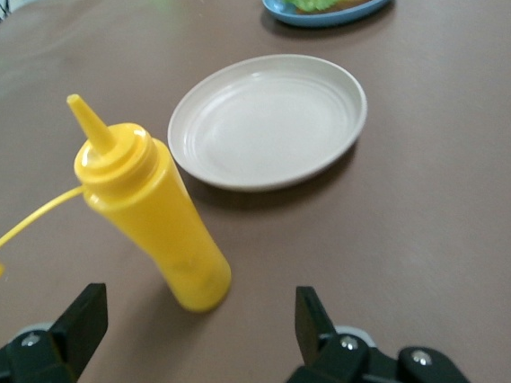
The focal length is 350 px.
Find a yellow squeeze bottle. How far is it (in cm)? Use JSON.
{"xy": [126, 169], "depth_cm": 15.4}
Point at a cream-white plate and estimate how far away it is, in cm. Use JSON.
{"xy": [269, 120], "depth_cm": 37.1}
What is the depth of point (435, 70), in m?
0.37
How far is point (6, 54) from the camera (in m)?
0.72
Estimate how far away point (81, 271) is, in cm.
30.6
